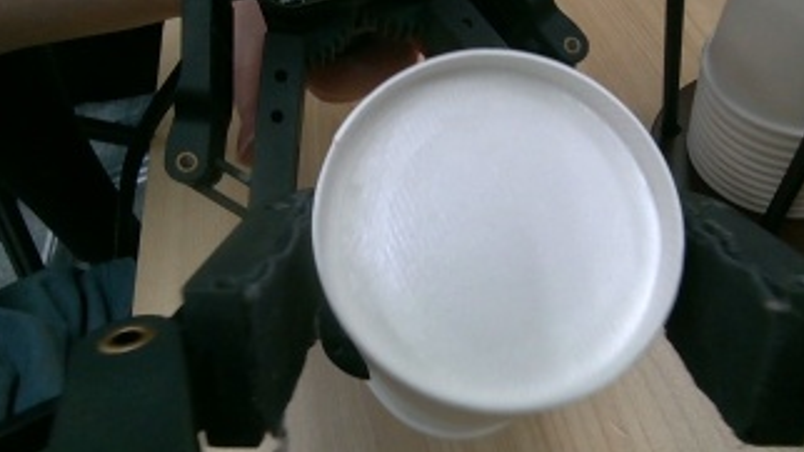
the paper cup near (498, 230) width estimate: 5.1 cm
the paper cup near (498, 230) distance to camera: 7.7 cm
